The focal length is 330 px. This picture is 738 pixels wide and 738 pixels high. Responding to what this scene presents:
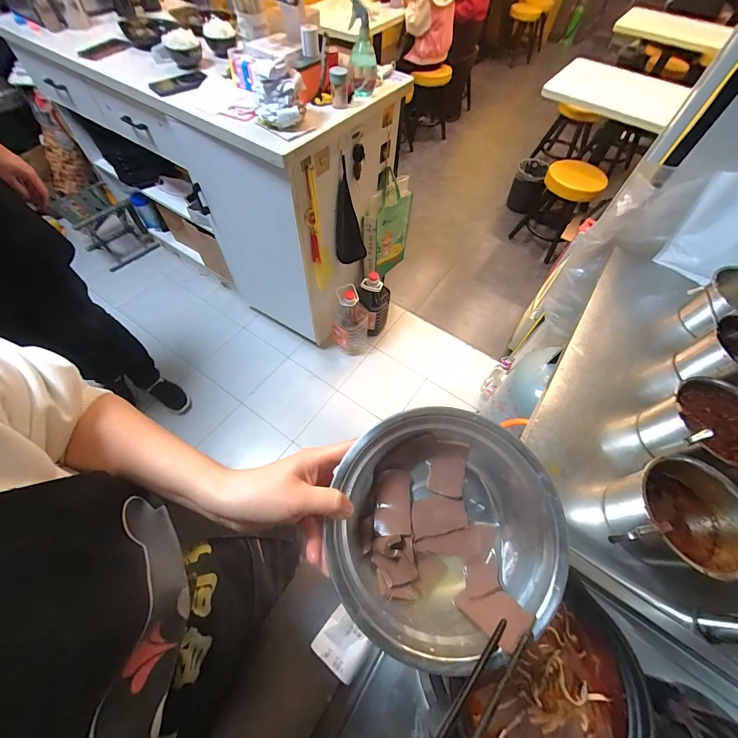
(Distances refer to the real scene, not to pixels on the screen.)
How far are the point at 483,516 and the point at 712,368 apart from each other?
2.174ft

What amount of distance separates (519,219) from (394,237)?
54.38 inches

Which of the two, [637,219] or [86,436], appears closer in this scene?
[86,436]

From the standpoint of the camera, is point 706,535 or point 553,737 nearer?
point 553,737

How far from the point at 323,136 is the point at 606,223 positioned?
803mm

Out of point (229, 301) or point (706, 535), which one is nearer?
point (706, 535)

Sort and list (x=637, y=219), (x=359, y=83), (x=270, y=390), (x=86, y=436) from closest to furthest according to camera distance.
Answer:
(x=86, y=436), (x=637, y=219), (x=359, y=83), (x=270, y=390)

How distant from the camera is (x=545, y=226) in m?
2.29

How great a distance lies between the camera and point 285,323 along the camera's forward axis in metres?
1.52

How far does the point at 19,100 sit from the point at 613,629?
101.57 inches

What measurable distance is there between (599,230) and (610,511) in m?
0.76

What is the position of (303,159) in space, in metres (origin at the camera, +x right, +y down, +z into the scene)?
(-0.176, -0.560, 0.880)

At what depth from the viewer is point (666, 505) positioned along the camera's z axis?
51.3 cm

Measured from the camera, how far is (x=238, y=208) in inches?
43.86

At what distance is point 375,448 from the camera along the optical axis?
1.004 feet

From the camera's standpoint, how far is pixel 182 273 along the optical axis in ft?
5.80

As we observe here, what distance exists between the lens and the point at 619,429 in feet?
2.27

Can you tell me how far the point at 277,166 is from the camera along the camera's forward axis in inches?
33.77

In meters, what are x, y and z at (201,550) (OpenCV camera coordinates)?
(-0.177, 0.193, 0.350)

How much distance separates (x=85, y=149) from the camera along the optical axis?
1562 millimetres

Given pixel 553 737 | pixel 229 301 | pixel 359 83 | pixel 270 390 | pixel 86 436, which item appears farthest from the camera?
pixel 229 301

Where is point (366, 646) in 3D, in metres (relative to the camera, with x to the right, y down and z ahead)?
(-0.003, 0.371, 0.441)

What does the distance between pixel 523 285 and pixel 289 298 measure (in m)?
1.47
